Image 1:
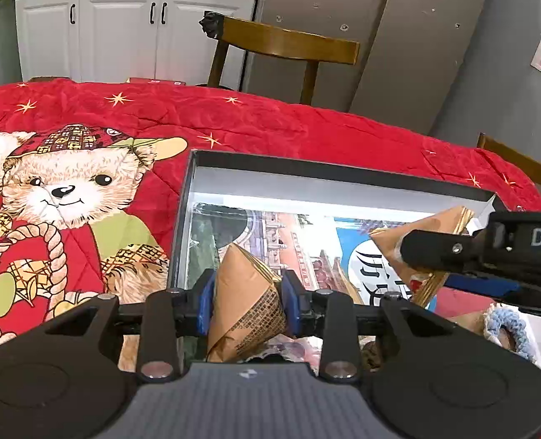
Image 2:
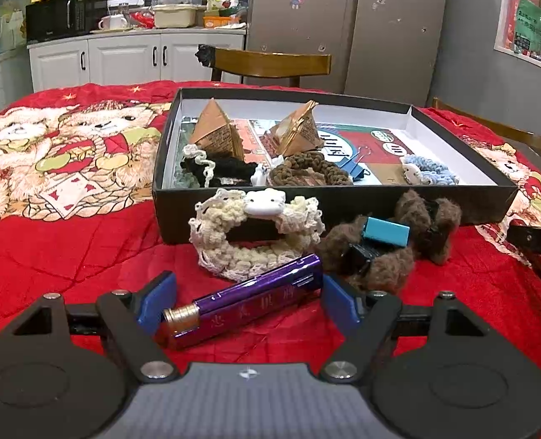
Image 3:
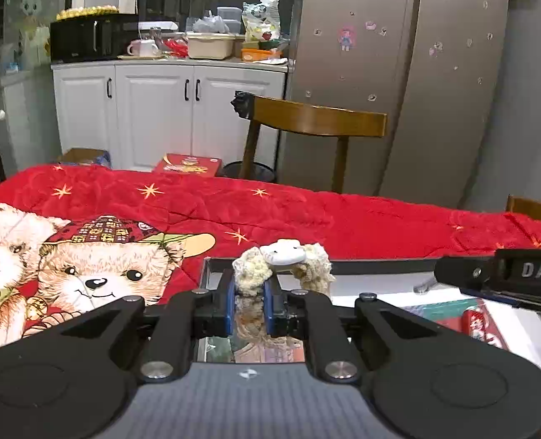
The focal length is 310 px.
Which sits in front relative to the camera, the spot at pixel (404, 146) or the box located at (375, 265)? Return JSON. {"estimate": "box located at (375, 265)"}
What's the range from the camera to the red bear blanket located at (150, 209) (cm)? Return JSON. {"estimate_cm": 32.8}
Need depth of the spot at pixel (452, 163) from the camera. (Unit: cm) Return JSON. {"estimate_cm": 121.0}
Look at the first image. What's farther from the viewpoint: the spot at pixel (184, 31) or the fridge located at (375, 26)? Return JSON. {"estimate": "spot at pixel (184, 31)"}
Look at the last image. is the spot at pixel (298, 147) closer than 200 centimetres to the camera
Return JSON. {"estimate": true}
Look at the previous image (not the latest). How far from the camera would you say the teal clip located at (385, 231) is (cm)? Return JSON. {"estimate_cm": 16.5}
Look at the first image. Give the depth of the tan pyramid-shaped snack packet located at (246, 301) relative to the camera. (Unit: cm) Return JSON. {"estimate_cm": 12.2}
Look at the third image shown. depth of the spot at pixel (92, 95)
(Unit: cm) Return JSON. {"estimate_cm": 141.0}
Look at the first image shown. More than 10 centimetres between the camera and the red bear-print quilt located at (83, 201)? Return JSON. {"estimate": true}
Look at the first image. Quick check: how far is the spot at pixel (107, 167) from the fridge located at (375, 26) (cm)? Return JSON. {"estimate_cm": 115.9}
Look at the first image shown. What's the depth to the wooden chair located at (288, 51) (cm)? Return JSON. {"estimate_cm": 77.9}
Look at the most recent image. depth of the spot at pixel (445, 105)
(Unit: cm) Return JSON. {"estimate_cm": 107.6}
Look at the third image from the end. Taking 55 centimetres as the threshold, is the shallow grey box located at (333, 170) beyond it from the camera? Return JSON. {"estimate": false}
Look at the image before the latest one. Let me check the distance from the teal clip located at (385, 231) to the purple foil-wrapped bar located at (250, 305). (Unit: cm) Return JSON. {"estimate_cm": 8.4}
